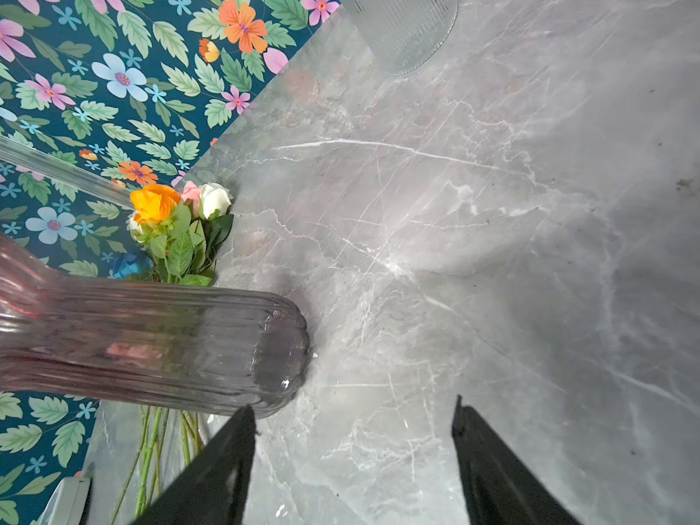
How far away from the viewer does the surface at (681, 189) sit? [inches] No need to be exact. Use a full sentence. Measured from the camera, the surface at (681, 189) is 5 in away.
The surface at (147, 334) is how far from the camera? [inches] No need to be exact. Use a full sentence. From the viewpoint of this photo, the surface at (147, 334) is 8 in away.
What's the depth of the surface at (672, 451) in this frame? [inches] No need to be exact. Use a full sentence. The surface at (672, 451) is at a depth of 5 in.
